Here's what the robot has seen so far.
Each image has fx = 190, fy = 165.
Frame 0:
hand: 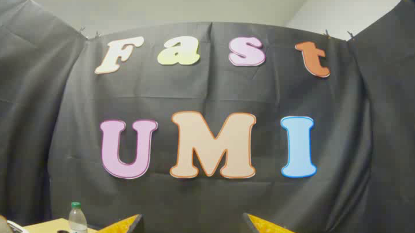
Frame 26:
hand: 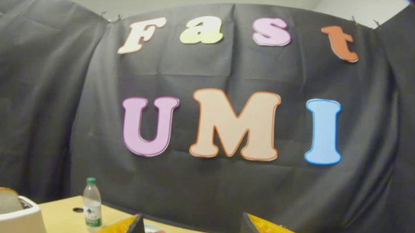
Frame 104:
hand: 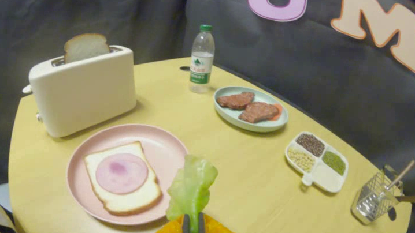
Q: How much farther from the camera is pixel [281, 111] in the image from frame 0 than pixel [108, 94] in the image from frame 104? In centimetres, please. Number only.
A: 44.3
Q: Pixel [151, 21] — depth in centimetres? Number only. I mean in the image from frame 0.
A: 122.1
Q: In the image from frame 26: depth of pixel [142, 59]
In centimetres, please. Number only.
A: 91.0
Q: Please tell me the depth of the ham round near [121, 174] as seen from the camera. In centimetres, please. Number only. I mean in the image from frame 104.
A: 25.0
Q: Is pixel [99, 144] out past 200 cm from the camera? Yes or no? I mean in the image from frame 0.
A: No.
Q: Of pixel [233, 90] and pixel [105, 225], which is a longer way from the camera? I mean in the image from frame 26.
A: pixel [233, 90]
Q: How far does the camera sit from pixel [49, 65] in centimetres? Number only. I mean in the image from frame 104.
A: 26.7
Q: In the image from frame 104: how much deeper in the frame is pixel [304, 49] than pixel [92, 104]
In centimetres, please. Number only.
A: 20.4
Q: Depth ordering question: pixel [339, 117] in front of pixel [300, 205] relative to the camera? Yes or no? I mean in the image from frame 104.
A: No.
